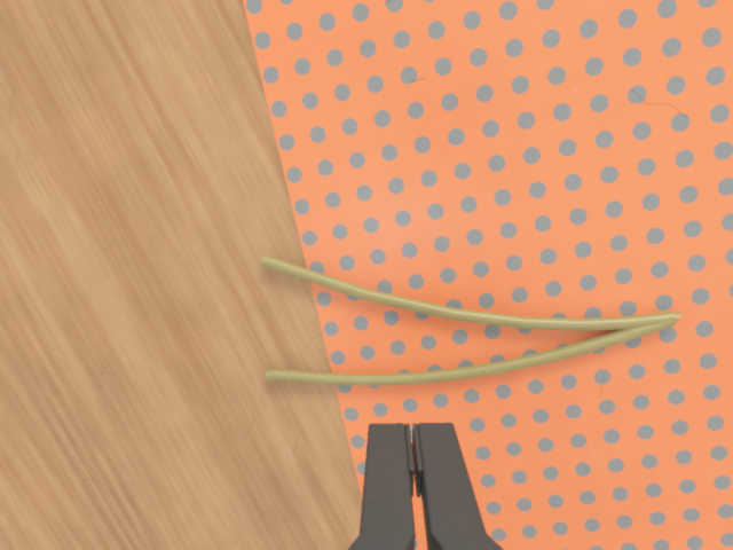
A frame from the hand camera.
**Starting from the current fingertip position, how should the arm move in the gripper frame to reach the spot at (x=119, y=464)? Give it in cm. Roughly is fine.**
left: 15 centimeters, down: 13 centimeters and forward: 10 centimeters

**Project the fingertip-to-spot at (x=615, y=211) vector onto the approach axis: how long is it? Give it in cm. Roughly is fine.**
11 centimeters

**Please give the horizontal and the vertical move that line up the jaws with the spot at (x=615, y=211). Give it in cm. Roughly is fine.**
right: 10 centimeters and up: 2 centimeters

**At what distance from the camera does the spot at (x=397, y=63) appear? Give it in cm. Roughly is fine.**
22 centimeters

